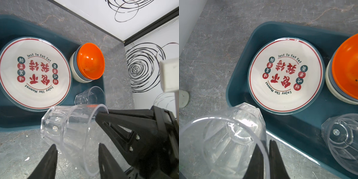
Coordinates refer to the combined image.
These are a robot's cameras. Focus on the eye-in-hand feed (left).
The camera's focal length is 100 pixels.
Query: Work out how far left or right the lettered plate at (34,72) is from the claw.
A. 12.4 centimetres left
B. 12.4 centimetres right
Result: A. 12.4 centimetres left
Query: Looking at this frame, how far are the fingertips from the orange bowl at (91,62)?
A. 31.1 centimetres
B. 18.1 centimetres
Result: A. 31.1 centimetres
Query: Determine the axial distance between the fingertips and the lettered plate at (34,72).
A. 21.8 centimetres
B. 13.8 centimetres
C. 34.5 centimetres
D. 8.7 centimetres
Result: A. 21.8 centimetres
